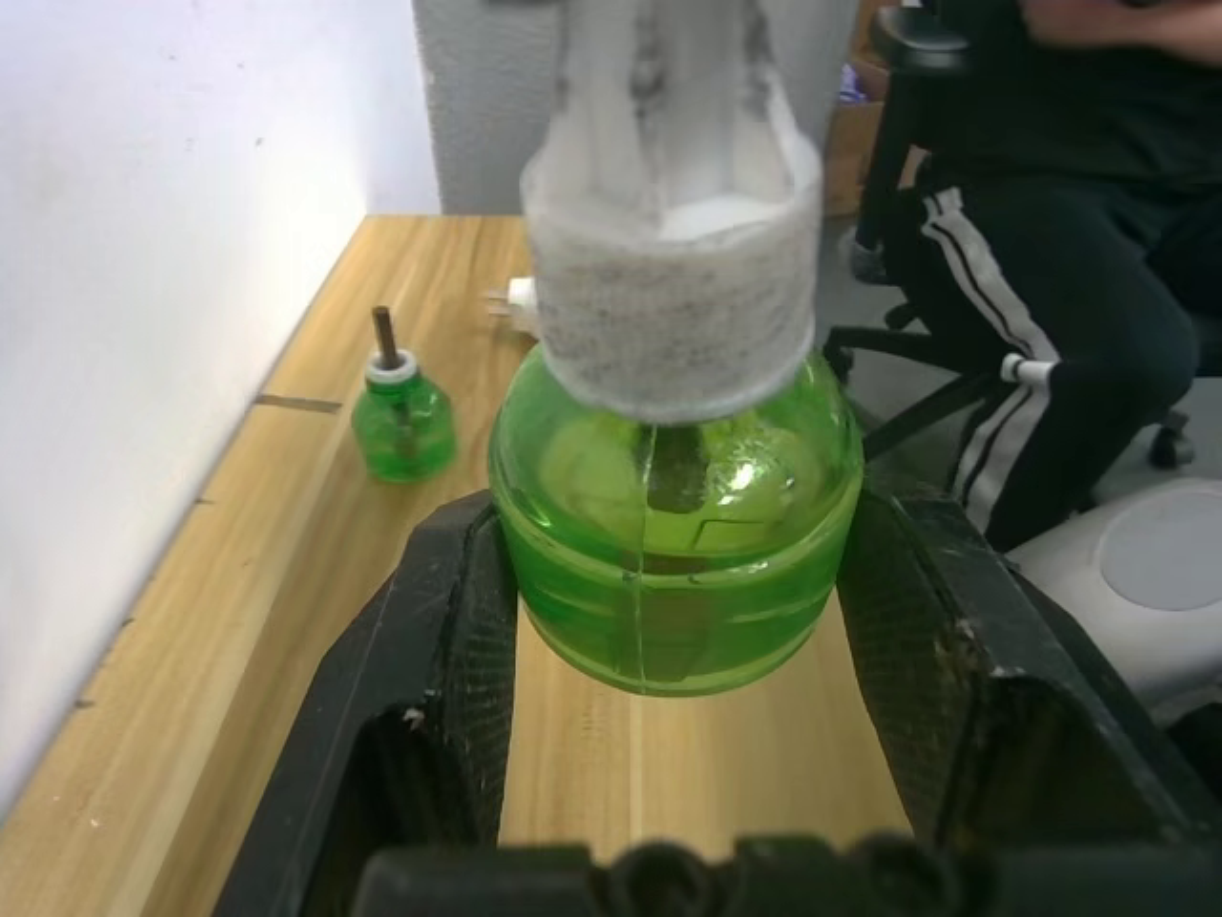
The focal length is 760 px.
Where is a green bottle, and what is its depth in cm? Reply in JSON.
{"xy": [676, 553], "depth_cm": 7.3}
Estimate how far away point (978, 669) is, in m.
0.062
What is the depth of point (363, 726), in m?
0.060
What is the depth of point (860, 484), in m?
0.083
